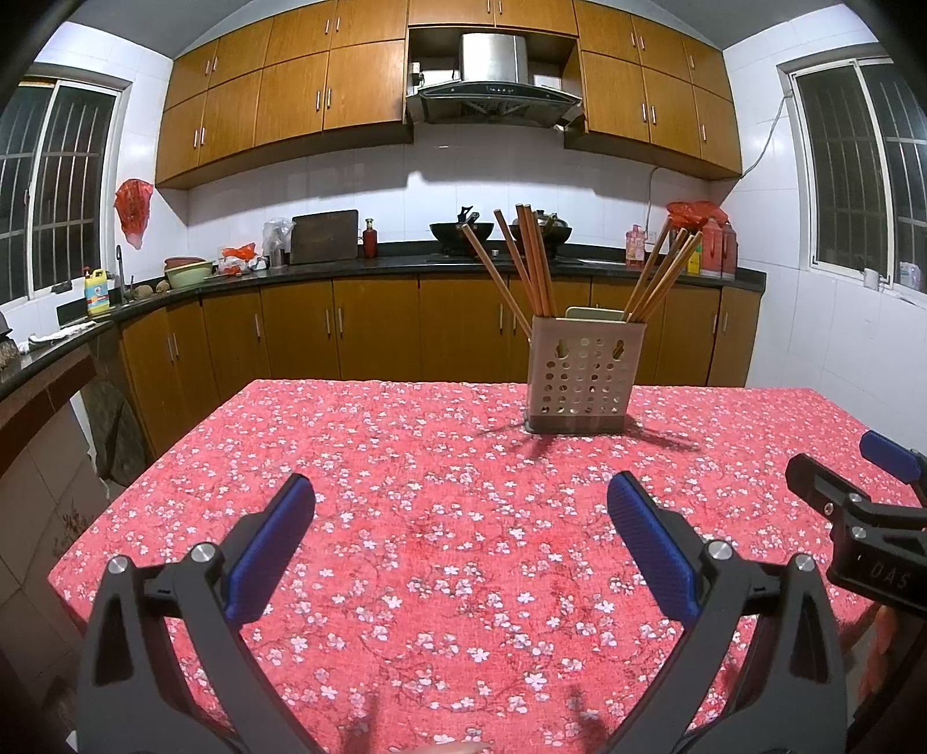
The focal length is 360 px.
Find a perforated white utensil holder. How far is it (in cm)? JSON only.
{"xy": [584, 357], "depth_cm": 38.5}
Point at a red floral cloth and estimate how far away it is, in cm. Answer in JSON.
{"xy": [462, 590], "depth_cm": 21.7}
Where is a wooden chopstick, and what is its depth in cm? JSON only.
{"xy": [491, 271], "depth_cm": 36.5}
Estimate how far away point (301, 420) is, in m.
0.45
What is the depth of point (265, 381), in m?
0.56
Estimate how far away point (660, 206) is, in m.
1.84
